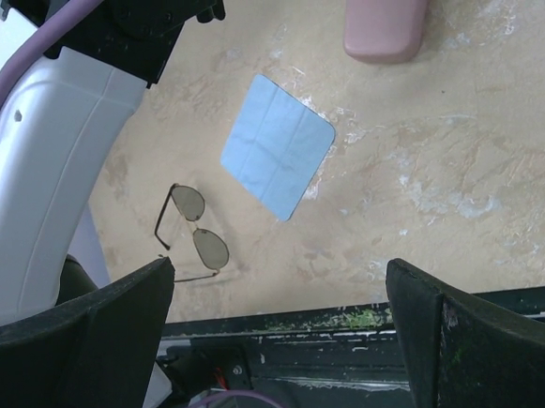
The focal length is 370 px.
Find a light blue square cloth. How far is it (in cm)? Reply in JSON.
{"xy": [279, 143], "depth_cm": 45.5}
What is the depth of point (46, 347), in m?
0.073
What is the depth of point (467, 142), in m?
0.331
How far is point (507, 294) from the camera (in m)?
0.333
